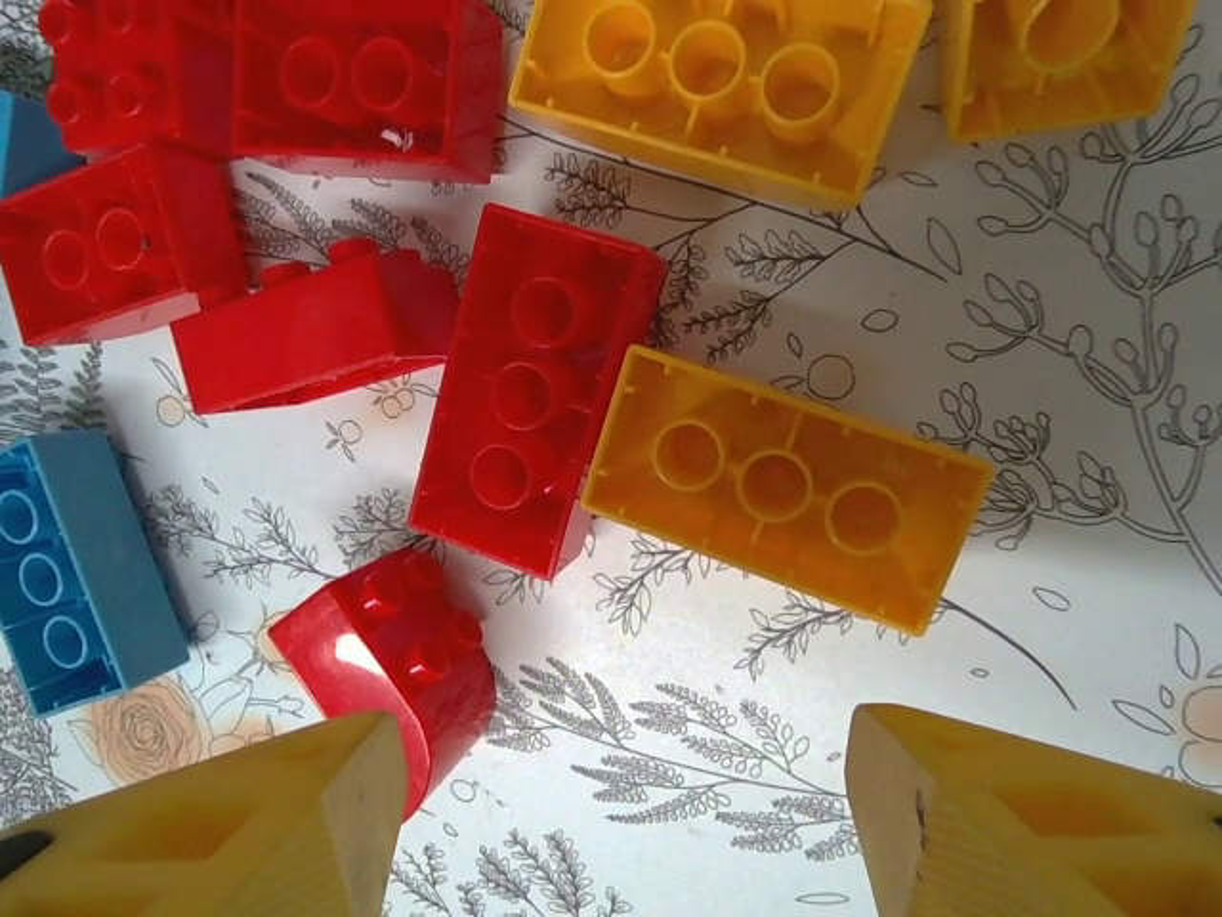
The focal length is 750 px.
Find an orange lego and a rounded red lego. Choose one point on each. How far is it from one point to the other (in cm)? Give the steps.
Orange lego: pixel (787, 488), depth ~ 13.2 cm
Rounded red lego: pixel (392, 660), depth ~ 14.6 cm
Difference across the image ~ 8.2 cm
Depth difference = 14.6 - 13.2 = 1.4 cm
Distance = sqrt(difference across the image**2 + depth difference**2) = sqrt(8.2**2 + 1.4**2) = 8.3 cm
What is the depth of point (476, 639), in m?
0.163
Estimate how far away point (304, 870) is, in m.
0.067
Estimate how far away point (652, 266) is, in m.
0.134
